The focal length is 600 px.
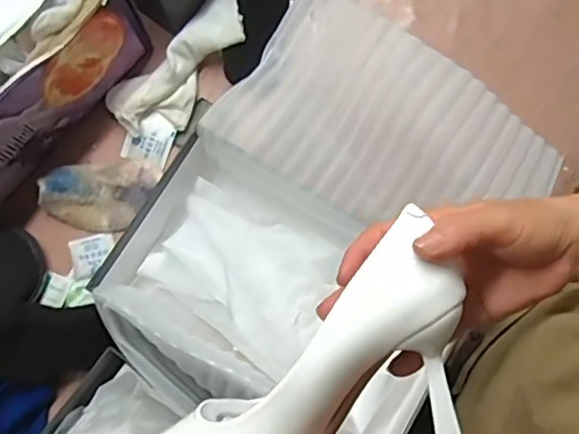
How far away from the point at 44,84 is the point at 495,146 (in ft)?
1.33

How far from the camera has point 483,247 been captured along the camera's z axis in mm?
336

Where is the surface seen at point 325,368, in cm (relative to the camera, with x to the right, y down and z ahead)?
(2.0, 8.2, 32.7)

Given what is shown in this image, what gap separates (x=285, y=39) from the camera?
0.56m

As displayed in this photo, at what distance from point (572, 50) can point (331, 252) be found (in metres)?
0.35

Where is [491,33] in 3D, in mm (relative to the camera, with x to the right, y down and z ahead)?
(223, -203, 656)

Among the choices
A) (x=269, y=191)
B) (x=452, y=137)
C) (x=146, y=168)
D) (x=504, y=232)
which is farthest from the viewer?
(x=146, y=168)

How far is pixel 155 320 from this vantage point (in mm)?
531

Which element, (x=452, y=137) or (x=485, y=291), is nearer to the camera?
(x=485, y=291)

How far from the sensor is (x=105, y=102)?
656mm

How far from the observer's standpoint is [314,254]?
57.2cm

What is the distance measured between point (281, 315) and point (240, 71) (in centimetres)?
25.9

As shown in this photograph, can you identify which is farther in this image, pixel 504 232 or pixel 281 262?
pixel 281 262

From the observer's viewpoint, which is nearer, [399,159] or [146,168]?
[399,159]

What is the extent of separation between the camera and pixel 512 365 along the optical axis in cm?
37.7

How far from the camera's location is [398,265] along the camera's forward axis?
1.060ft

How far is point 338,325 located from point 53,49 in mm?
355

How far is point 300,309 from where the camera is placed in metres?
0.57

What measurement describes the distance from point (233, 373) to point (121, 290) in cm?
12.6

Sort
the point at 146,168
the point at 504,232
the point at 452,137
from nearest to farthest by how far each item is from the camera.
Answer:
the point at 504,232 → the point at 452,137 → the point at 146,168

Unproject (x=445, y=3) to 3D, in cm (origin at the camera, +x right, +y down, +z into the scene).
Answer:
(17.4, -23.8, 66.2)

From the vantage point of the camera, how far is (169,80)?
632 millimetres

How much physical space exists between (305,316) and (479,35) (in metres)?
0.36
